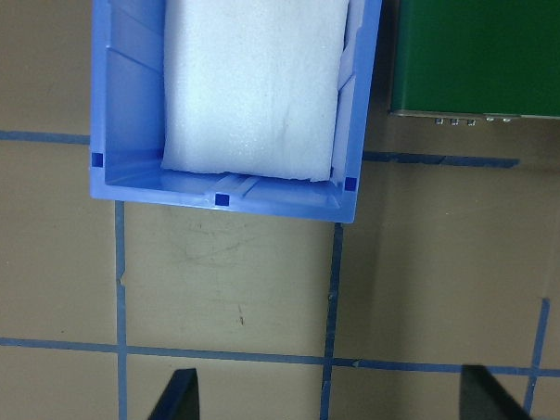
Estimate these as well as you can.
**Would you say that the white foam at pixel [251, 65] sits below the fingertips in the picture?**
No.

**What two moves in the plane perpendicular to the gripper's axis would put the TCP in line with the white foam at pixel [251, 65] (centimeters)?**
Left 5.3 centimeters, then up 17.7 centimeters.

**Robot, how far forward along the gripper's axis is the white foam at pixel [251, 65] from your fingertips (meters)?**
0.263 meters.

